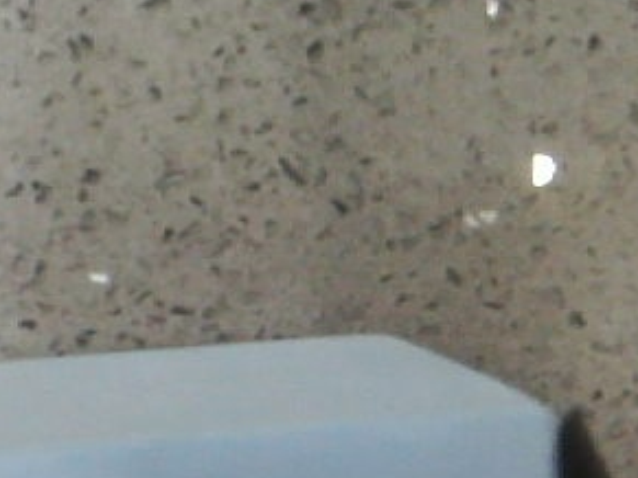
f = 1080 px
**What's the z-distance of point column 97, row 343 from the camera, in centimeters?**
14.6 centimeters.

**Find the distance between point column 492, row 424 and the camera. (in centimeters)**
9.7 centimeters.

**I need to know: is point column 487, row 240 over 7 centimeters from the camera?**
Yep.

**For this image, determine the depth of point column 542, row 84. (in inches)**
6.3 inches.

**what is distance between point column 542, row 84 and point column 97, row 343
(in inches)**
2.9 inches.

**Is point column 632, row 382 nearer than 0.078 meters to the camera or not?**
Nope.

